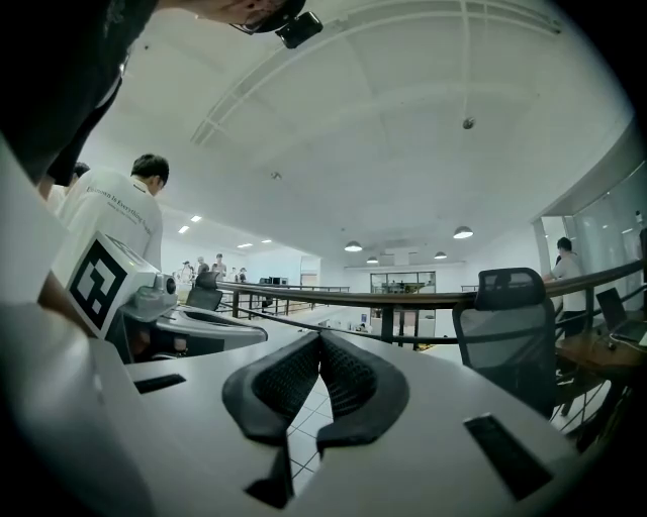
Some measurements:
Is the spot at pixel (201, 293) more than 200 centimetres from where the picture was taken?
no

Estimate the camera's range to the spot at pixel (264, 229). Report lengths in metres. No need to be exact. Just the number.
3.94

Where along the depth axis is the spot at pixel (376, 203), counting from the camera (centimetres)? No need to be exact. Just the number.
409

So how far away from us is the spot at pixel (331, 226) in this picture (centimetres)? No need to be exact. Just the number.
554

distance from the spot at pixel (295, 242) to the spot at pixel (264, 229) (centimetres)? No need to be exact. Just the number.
123

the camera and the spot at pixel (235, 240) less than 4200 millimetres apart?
no

